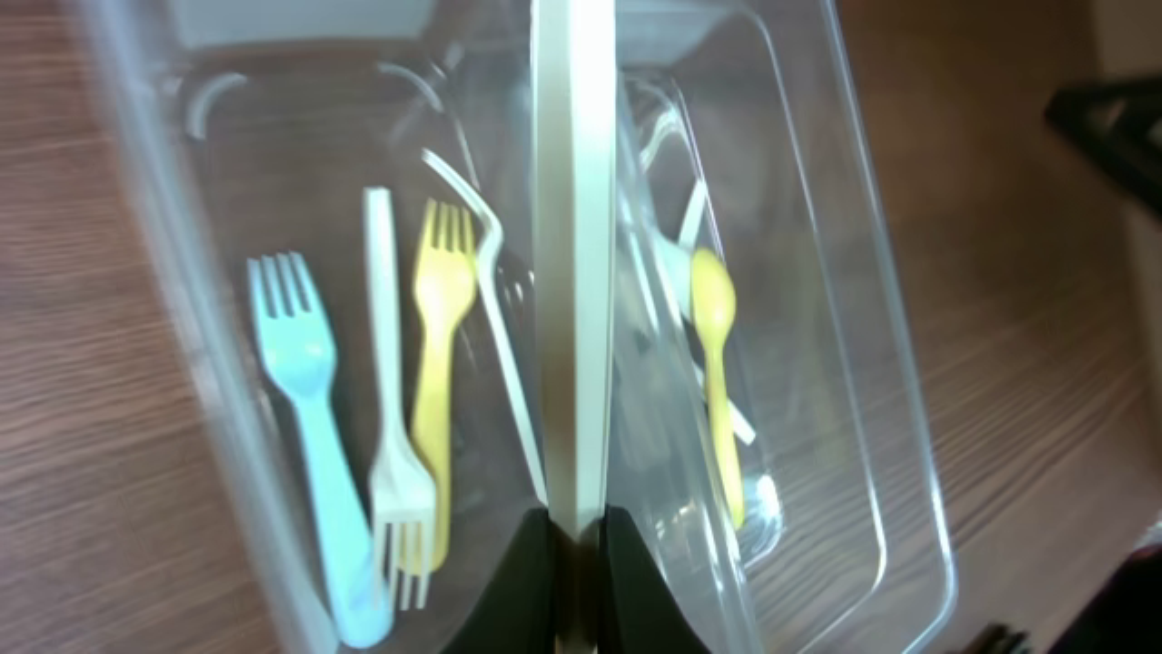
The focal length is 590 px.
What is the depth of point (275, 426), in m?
0.23
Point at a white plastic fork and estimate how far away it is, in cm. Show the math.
Position in the image: (402, 482)
Endpoints: (382, 190), (410, 598)
Apparent size = √((410 - 382)² + (598 - 190)²) = 409 px
Actual size ≈ 17.6 cm
Distance = focal length · actual size / apparent size = 590 · 17.6 / 409 = 25.4 cm
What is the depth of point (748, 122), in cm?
36.9
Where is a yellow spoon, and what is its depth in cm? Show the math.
Position in the image: (712, 289)
Endpoints: (709, 252), (732, 522)
Apparent size = √((732 - 709)² + (522 - 252)²) = 271 px
Actual size ≈ 15.4 cm
Distance = focal length · actual size / apparent size = 590 · 15.4 / 271 = 33.5 cm
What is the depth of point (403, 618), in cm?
25.2
